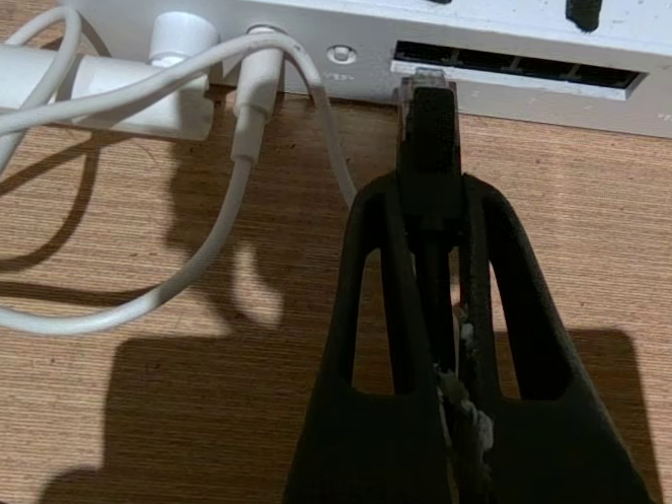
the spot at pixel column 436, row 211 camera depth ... 11.2 cm
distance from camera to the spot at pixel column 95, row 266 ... 14.3 cm
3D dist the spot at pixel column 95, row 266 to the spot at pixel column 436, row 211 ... 7.6 cm
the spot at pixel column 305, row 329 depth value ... 14.1 cm
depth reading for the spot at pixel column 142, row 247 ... 14.5 cm
